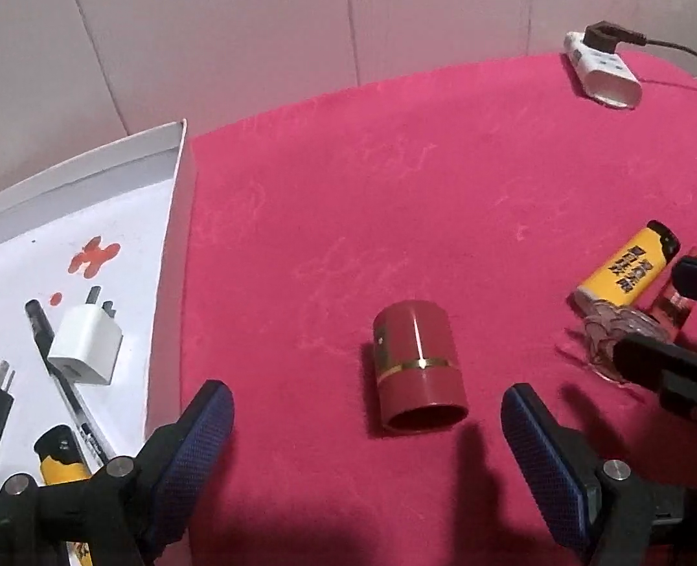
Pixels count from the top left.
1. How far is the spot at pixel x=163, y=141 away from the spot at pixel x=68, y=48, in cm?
11.5
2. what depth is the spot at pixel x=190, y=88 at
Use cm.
26.5
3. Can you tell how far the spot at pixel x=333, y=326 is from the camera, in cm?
17.0
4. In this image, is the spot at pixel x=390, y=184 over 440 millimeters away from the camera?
no
